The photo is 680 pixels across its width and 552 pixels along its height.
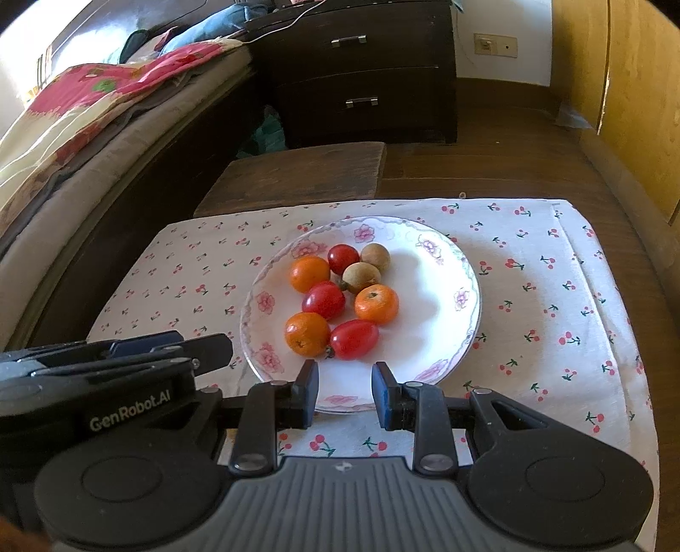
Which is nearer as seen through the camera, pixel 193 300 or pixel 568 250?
pixel 568 250

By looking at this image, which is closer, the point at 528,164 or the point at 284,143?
the point at 528,164

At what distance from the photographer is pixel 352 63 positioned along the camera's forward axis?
70.6 cm

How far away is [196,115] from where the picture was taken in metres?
0.559

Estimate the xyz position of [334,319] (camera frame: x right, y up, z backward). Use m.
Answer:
(-0.006, -0.019, -0.255)

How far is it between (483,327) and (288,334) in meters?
0.151

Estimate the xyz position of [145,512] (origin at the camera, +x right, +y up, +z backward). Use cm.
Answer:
(-3.4, -3.7, -3.7)

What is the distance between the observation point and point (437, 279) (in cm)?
25.8

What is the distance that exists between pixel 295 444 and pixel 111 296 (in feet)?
1.228

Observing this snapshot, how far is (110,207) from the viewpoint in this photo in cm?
39.1

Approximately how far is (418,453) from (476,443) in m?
0.028

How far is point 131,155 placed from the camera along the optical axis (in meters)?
0.402

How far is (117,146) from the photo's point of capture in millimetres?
372

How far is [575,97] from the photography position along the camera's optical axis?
2.297ft

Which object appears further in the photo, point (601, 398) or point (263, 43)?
point (263, 43)

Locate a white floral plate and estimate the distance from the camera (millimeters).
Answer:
(442,297), 246 millimeters

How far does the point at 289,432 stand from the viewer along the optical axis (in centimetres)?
21.5

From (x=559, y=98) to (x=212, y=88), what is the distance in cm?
118.9
